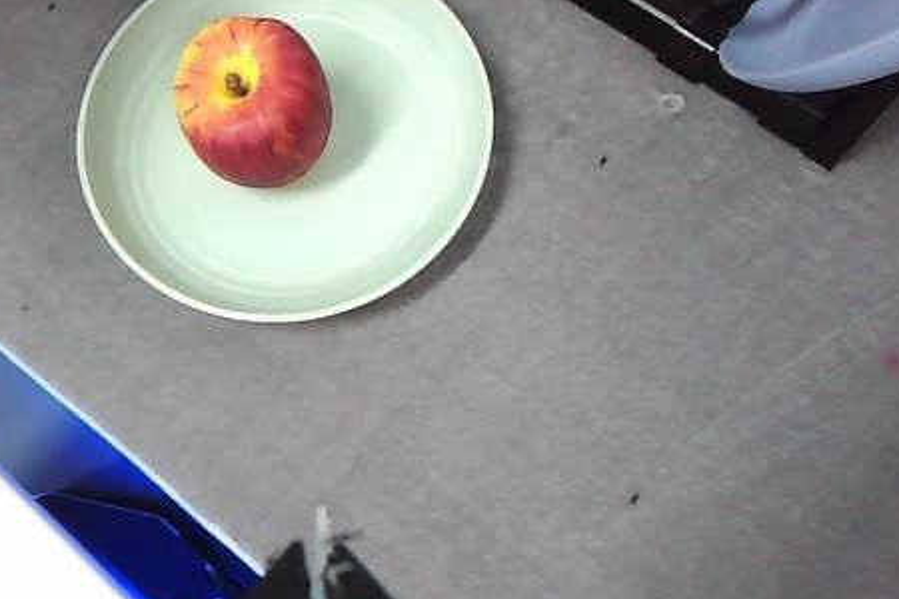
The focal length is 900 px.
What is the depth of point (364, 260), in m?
0.429
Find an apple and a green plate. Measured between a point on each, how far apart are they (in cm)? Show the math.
Apple: pixel (252, 94), depth ≈ 38.6 cm
Green plate: pixel (314, 246), depth ≈ 43.4 cm
Offset across the image ≈ 6.3 cm
Depth offset = 43.4 - 38.6 = 4.8 cm
Total distance = √(offset across the image² + depth offset²) = √(6.3² + 4.8²) = 7.9 cm
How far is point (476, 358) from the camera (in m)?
0.419
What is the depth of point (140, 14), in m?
0.448
